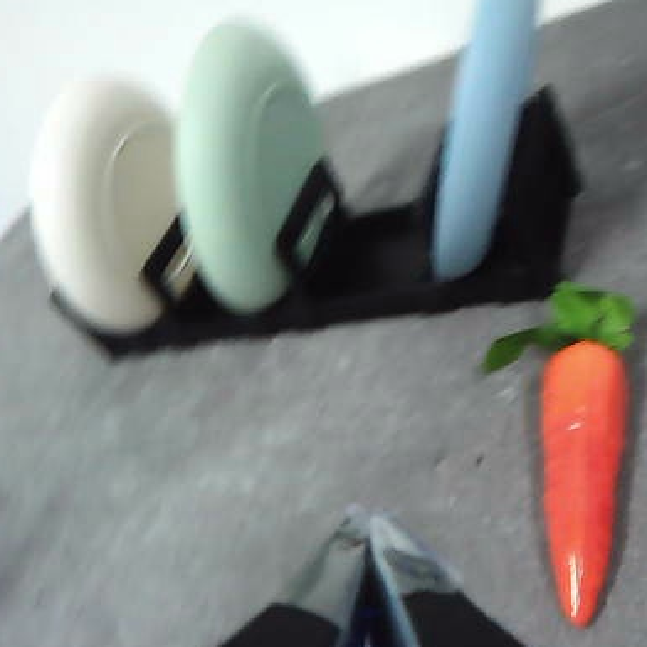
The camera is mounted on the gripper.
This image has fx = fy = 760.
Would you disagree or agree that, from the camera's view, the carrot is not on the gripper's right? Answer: disagree
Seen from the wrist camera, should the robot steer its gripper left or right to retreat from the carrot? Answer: left
